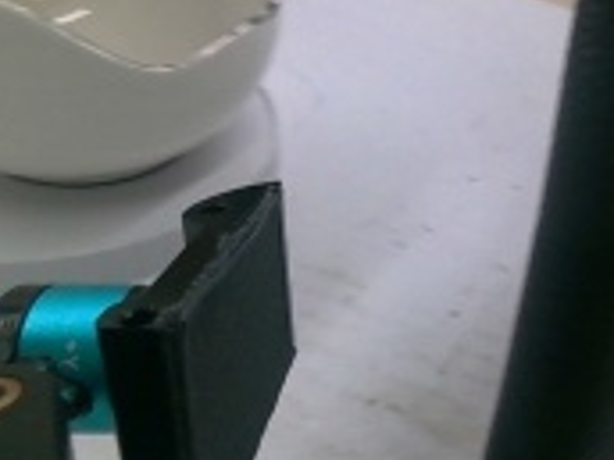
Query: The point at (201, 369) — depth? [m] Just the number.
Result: 0.08
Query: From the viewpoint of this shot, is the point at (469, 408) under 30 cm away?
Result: yep
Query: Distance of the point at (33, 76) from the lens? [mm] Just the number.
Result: 219
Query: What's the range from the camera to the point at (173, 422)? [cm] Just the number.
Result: 8
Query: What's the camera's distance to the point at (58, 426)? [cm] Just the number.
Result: 7
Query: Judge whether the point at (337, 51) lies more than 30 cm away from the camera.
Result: yep
